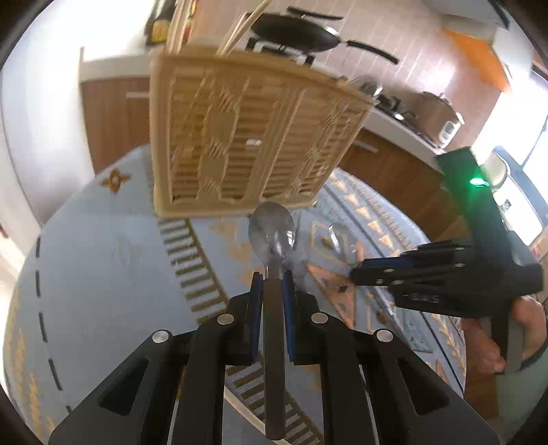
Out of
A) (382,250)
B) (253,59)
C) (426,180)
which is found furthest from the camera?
(426,180)

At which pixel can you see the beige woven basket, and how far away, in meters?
[247,136], 0.136 meters

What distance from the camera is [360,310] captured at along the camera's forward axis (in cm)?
17.6

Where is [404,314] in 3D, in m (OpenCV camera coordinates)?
(0.143, 0.096, 0.186)

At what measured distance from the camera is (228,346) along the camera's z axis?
68 millimetres

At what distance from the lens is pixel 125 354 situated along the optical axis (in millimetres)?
97

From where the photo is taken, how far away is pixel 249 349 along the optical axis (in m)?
0.067

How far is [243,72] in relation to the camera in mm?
95

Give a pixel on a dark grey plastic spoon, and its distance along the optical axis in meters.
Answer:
(272, 233), 0.149 meters

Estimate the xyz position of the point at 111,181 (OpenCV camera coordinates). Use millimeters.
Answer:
(-177, -50, 176)

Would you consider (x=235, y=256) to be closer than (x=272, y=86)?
No

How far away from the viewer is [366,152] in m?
0.472

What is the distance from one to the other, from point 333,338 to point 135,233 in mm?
170

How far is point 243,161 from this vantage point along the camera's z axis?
15.4 centimetres

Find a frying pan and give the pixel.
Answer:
(294, 34)

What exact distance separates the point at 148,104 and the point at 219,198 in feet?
1.131

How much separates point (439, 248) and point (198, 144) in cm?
24.1

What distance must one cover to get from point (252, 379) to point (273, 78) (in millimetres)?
194

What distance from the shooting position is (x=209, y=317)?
0.136 meters

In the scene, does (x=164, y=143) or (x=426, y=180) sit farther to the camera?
(x=426, y=180)
